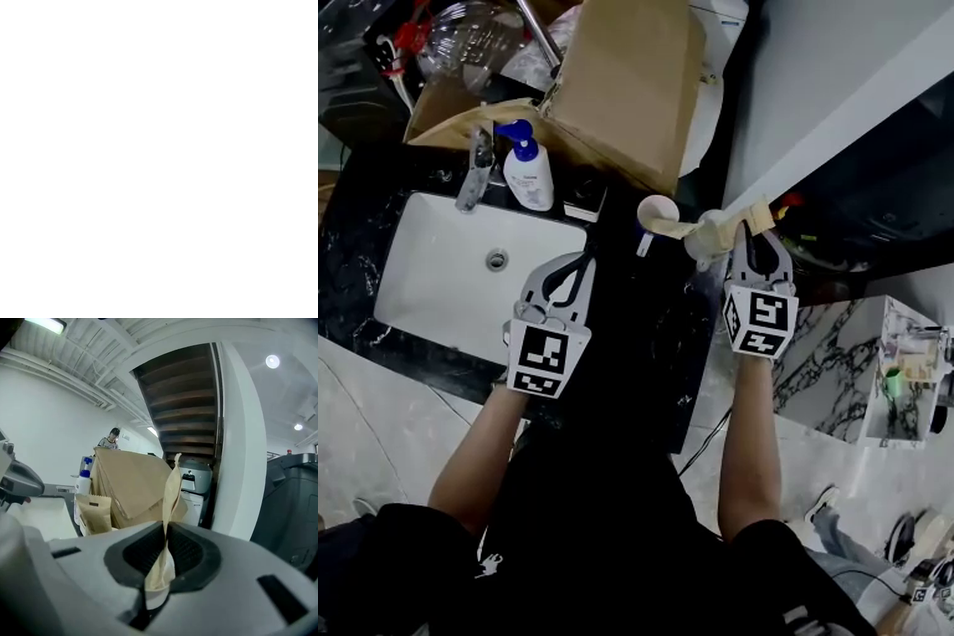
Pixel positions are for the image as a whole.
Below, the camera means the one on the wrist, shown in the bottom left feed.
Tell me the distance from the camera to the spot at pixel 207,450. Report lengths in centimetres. 176 cm
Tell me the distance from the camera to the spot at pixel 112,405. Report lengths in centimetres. 184 cm
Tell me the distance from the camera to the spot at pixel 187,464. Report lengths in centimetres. 118 cm
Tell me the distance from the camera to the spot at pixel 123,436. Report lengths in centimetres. 267 cm
